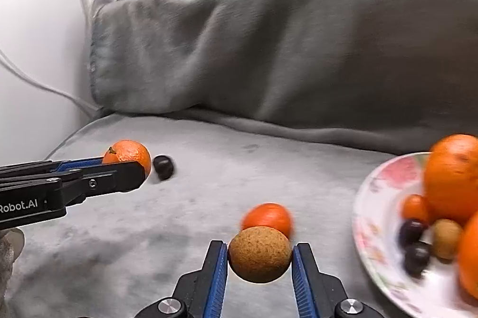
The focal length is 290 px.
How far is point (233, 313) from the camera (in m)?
0.188
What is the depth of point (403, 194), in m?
0.229
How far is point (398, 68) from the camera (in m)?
0.242
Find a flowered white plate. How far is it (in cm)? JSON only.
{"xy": [434, 295], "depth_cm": 16.5}
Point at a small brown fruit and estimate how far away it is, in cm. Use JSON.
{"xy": [260, 250], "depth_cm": 11.3}
